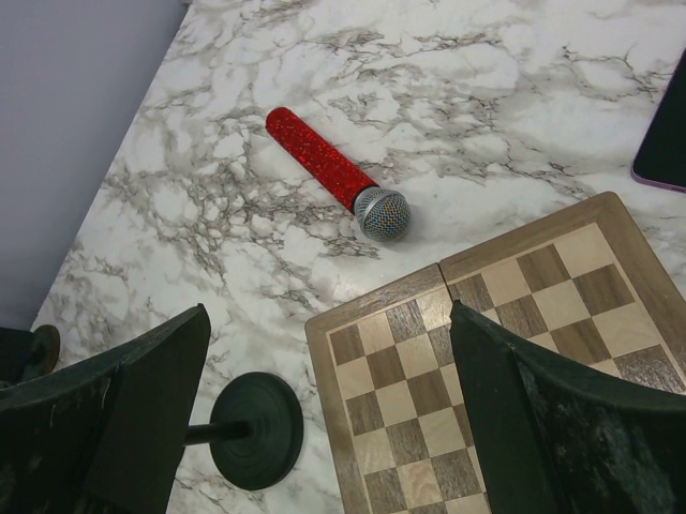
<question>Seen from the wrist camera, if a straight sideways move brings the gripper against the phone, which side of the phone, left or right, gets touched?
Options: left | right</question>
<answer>left</answer>
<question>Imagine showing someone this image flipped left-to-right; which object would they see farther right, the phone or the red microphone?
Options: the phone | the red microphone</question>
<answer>the red microphone</answer>
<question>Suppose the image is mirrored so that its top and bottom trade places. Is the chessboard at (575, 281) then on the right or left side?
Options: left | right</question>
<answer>right</answer>
